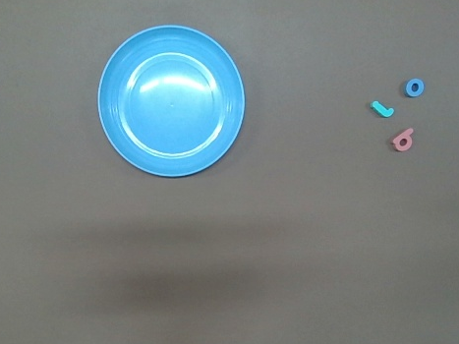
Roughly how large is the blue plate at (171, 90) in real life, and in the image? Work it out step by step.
Physical size ≈ 19.8 cm
Opposite edges: (118, 48), (223, 153)
Size in pixels = √((223 - 118)² + (153 - 48)²) = 148 px
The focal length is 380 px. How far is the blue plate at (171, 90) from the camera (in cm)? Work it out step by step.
Distance = focal length · physical size / size in pixels = 380 · 19.8 / 148 = 50.8 cm
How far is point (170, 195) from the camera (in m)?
0.566
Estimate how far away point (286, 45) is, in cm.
52.3
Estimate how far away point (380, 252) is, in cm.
58.9
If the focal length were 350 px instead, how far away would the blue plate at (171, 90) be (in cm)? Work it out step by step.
Distance = focal length · physical size / size in pixels = 350 · 19.8 / 148 = 46.8 cm
